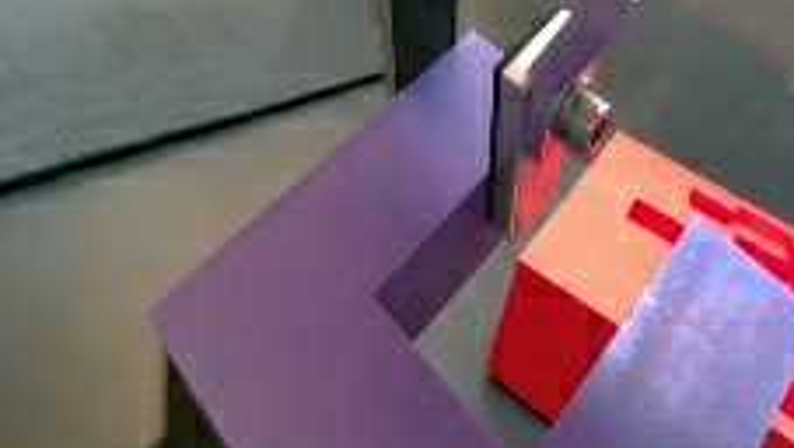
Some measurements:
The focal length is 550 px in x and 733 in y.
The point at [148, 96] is 0.9 inches above the table.
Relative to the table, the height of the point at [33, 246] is 0.0 inches.
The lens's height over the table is 6.0 inches.
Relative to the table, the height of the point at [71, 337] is 0.0 inches.
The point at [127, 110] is 0.7 inches above the table.
